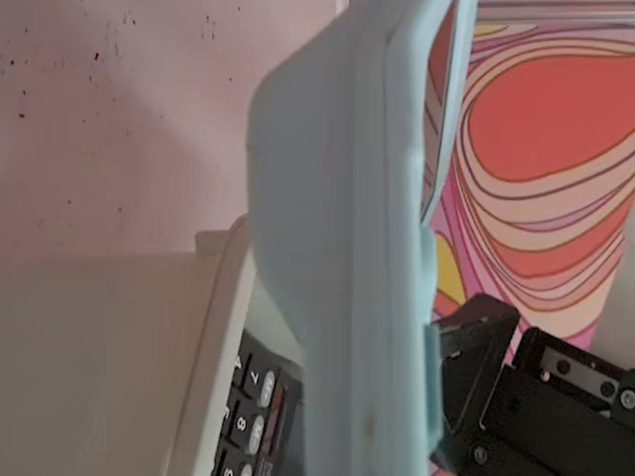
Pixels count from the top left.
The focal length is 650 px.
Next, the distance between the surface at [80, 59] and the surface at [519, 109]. It's about 58.6 centimeters.
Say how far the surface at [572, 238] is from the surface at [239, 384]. It's about 55.4 centimeters.
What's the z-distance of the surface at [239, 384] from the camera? It's about 32.7 centimeters away.
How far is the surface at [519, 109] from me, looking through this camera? Somewhere near 79.9 centimeters.
